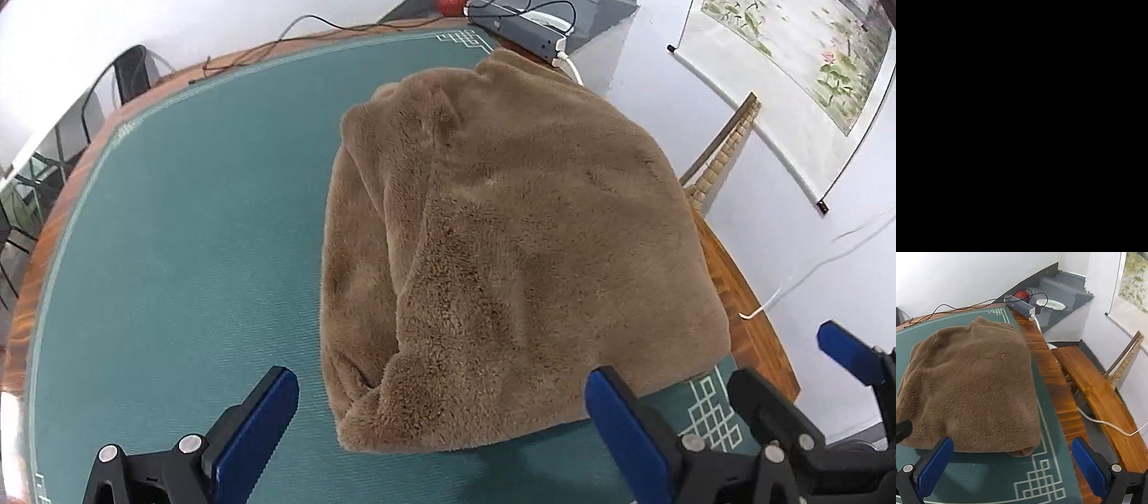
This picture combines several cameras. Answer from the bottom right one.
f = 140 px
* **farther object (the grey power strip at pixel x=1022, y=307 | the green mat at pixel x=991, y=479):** grey power strip
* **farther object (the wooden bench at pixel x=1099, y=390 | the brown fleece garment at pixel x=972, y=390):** wooden bench
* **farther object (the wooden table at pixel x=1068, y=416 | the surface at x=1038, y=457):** wooden table at pixel x=1068, y=416
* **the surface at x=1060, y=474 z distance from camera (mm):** 193
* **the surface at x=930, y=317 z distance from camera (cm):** 68
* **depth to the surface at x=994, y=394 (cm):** 20
